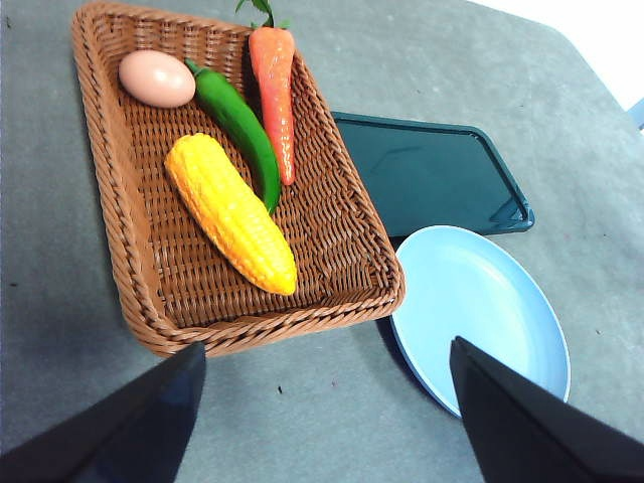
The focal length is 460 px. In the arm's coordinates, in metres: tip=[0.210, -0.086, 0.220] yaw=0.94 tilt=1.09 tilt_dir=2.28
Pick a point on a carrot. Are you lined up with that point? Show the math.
Carrot: at (278, 97)
Spot straight below the gripper: below the picture
Gap right in the picture: about 0.004 m
Gap up in the picture: about 0.303 m
Picture right, in the arm's axes = (cos(yaw), sin(yaw)) = (cos(0.94), sin(0.94)) = (0.590, 0.808)
Picture up, in the arm's axes = (-sin(yaw), cos(yaw)) = (-0.808, 0.590)
Move = gap right * picture right + gap up * picture up = 0.004 * (0.590, 0.808) + 0.303 * (-0.808, 0.590) = (-0.242, 0.182) m
Goal = tip + move = (0.210, -0.086) + (-0.242, 0.182) = (-0.032, 0.096) m
Distance to move = sqrt((-0.242)^2 + 0.182^2) = 0.303 m
Lined up (within 0.02 m)? 0.303 >= 0.02, so no
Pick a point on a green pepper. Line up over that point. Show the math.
Green pepper: at (238, 125)
Spot straight below the gripper: below the picture
Gap right in the picture: about -0.023 m
Gap up in the picture: about 0.273 m
Picture right, in the arm's axes = (cos(yaw), sin(yaw)) = (cos(0.94), sin(0.94)) = (0.590, 0.808)
Picture up, in the arm's axes = (-sin(yaw), cos(yaw)) = (-0.808, 0.590)
Move = gap right * picture right + gap up * picture up = -0.023 * (0.590, 0.808) + 0.273 * (-0.808, 0.590) = (-0.234, 0.142) m
Goal = tip + move = (0.210, -0.086) + (-0.234, 0.142) = (-0.024, 0.056) m
Distance to move = sqrt((-0.234)^2 + 0.142^2) = 0.274 m
Lined up before moving (within 0.02 m)? 0.274 >= 0.02, so no
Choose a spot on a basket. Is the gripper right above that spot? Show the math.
Basket: at (117, 200)
Spot straight below the gripper: below the picture
Gap right in the picture: about -0.086 m
Gap up in the picture: about 0.142 m
Picture right, in the arm's axes = (cos(yaw), sin(yaw)) = (cos(0.94), sin(0.94)) = (0.590, 0.808)
Picture up, in the arm's axes = (-sin(yaw), cos(yaw)) = (-0.808, 0.590)
Move = gap right * picture right + gap up * picture up = -0.086 * (0.590, 0.808) + 0.142 * (-0.808, 0.590) = (-0.165, 0.014) m
Goal = tip + move = (0.210, -0.086) + (-0.165, 0.014) = (0.045, -0.072) m
Distance to move = sqrt((-0.165)^2 + 0.014^2) = 0.166 m
Lined up (within 0.02 m)? 0.166 >= 0.02, so no
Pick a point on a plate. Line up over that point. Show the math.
Plate: at (484, 312)
Spot straight below the gripper: below the picture
Gap right in the picture: about 0.255 m
Gap up in the picture: about 0.183 m
Picture right, in the arm's axes = (cos(yaw), sin(yaw)) = (cos(0.94), sin(0.94)) = (0.590, 0.808)
Picture up, in the arm's axes = (-sin(yaw), cos(yaw)) = (-0.808, 0.590)
Move = gap right * picture right + gap up * picture up = 0.255 * (0.590, 0.808) + 0.183 * (-0.808, 0.590) = (0.003, 0.314) m
Goal = tip + move = (0.210, -0.086) + (0.003, 0.314) = (0.213, 0.228) m
Distance to move = sqrt(0.003^2 + 0.314^2) = 0.314 m
Lined up before moving (within 0.02 m)? 0.314 >= 0.02, so no
